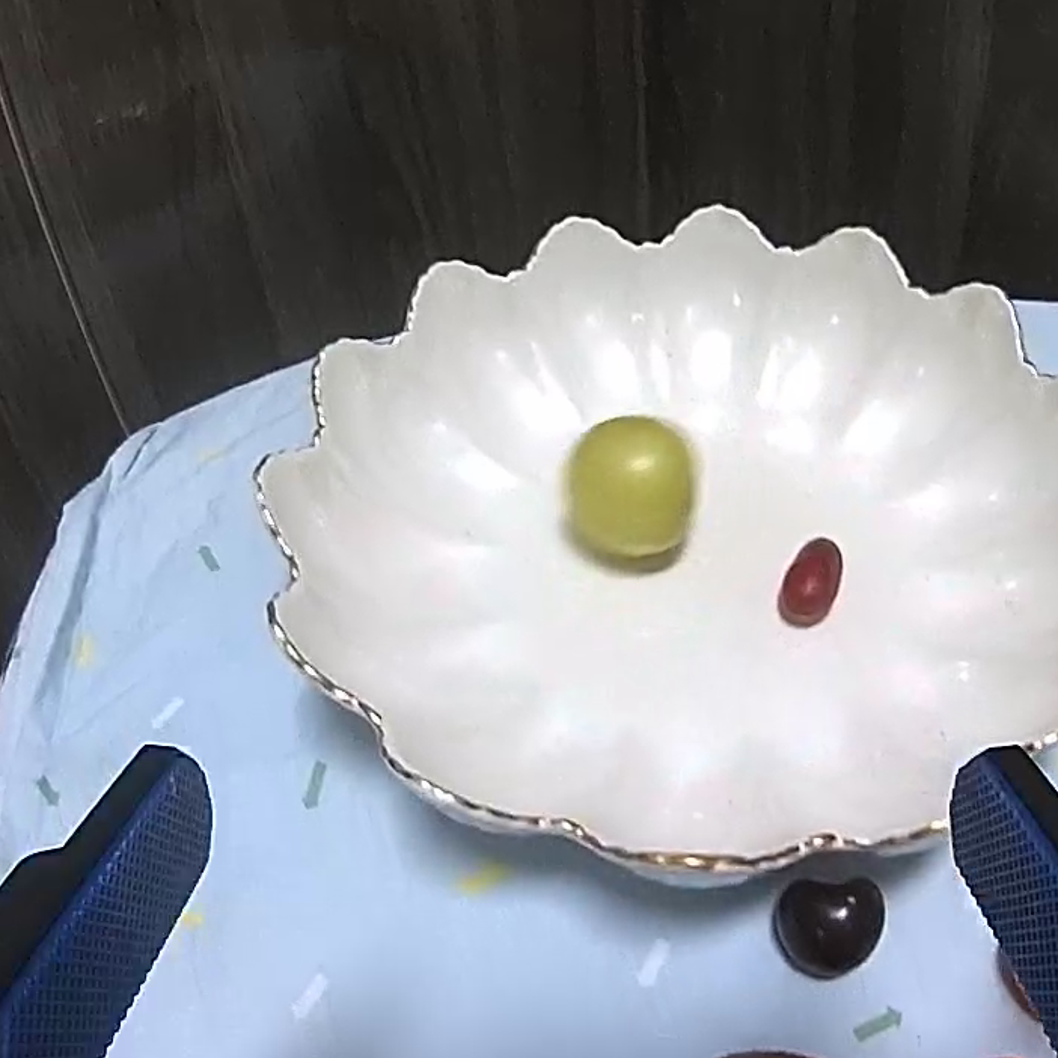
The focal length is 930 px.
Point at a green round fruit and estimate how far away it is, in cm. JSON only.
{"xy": [626, 490], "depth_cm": 31.0}
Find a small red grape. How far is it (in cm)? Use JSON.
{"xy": [811, 580], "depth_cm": 29.9}
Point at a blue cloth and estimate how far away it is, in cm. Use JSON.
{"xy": [366, 977], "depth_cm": 22.7}
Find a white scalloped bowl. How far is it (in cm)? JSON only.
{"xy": [969, 434], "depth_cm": 33.3}
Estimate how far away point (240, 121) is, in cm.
44.9
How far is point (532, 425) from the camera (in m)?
0.369
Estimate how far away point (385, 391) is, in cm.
33.3
